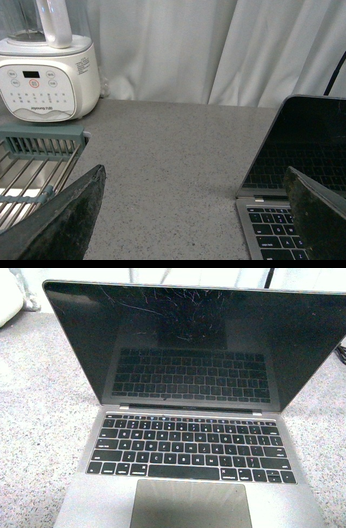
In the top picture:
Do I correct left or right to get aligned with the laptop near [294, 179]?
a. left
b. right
b.
